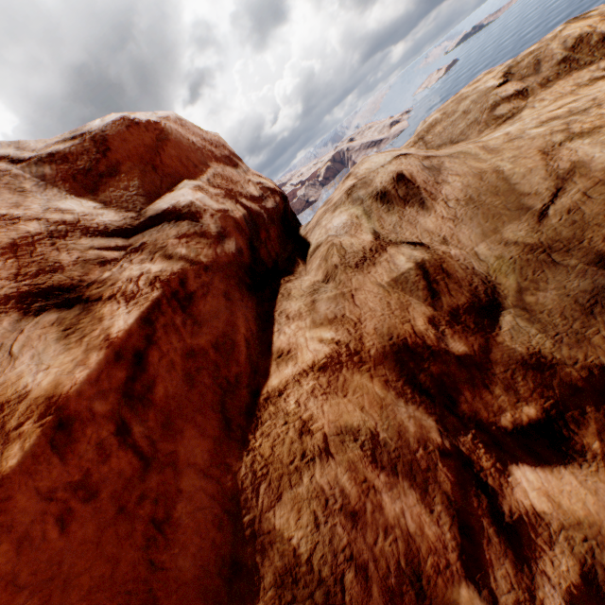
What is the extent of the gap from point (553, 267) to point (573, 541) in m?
2.60

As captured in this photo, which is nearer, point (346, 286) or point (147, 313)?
point (147, 313)

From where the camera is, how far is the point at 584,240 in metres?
3.27

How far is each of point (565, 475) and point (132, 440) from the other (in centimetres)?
359

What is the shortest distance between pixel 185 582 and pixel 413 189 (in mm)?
5551

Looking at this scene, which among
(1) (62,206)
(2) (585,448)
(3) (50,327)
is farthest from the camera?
(1) (62,206)

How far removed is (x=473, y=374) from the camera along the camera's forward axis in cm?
321

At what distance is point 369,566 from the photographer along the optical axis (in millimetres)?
1956

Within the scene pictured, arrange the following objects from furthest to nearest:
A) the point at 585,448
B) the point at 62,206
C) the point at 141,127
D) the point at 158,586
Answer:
1. the point at 141,127
2. the point at 62,206
3. the point at 585,448
4. the point at 158,586

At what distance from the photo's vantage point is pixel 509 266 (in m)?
3.78

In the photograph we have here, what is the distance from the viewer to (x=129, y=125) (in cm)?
458

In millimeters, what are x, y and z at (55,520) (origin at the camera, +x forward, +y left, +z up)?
(1787, 1460, -1287)

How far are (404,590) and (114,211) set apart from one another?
4.71m

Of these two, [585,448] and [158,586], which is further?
[585,448]

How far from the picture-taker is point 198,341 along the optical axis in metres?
2.90

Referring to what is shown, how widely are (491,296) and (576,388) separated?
1.24 m

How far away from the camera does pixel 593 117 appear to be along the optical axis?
4.00 metres

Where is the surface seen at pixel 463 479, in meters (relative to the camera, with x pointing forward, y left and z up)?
(2.65, -1.41, -1.55)

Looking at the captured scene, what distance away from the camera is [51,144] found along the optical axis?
4414mm

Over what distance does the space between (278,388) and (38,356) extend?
1.89m

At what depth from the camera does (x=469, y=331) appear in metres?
3.48

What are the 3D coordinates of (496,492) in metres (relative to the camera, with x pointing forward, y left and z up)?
(2.59, -1.66, -1.62)
